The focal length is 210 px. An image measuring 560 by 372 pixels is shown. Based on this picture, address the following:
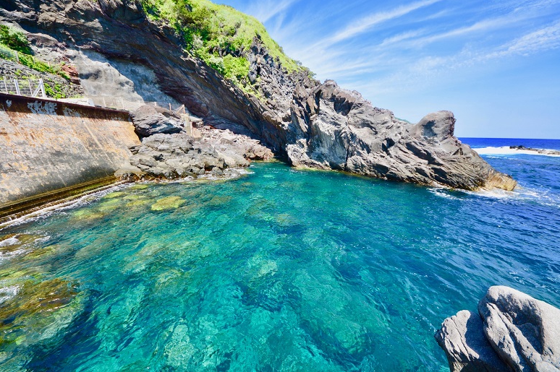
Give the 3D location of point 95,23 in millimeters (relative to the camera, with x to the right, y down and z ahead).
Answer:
(-21561, -18969, 24259)

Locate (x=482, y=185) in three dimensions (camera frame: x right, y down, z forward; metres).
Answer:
(18.62, -0.06, 19.29)

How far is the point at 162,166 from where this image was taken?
18.2 metres

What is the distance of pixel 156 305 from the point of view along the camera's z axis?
5.69 m

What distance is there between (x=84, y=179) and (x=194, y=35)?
24539 mm

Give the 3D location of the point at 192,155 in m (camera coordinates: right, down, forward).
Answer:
(-8.47, -2.94, 20.27)

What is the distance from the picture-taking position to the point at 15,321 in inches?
193

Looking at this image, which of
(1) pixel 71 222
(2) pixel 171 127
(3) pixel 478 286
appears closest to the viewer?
(3) pixel 478 286

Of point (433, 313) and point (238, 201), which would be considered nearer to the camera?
point (433, 313)

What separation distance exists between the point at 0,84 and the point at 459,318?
27512 millimetres

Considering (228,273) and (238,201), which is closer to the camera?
(228,273)

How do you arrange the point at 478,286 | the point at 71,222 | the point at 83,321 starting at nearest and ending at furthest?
the point at 83,321
the point at 478,286
the point at 71,222

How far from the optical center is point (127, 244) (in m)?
8.30

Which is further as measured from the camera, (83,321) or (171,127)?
(171,127)

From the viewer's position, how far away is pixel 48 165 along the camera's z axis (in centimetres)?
1208

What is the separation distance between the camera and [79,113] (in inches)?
584

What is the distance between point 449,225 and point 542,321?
10.9 m

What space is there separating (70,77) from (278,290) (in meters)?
33.8

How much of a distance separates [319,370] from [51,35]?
128ft

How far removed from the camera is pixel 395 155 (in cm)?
2230

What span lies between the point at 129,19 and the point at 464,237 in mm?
37542

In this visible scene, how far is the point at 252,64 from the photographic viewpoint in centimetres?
3172

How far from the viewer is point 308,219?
11927mm
